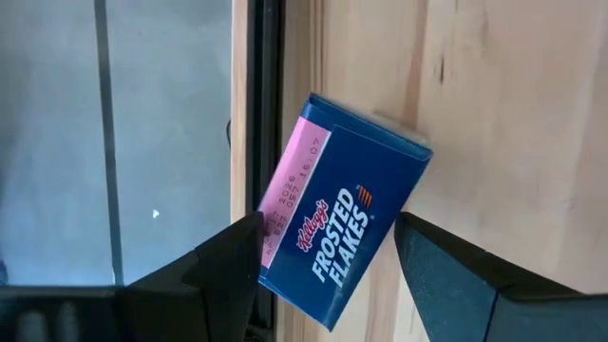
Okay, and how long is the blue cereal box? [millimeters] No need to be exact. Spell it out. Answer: seventy millimetres
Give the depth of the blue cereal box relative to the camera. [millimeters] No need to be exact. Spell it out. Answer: ninety-nine millimetres
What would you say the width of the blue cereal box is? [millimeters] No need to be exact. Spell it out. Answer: forty-three millimetres
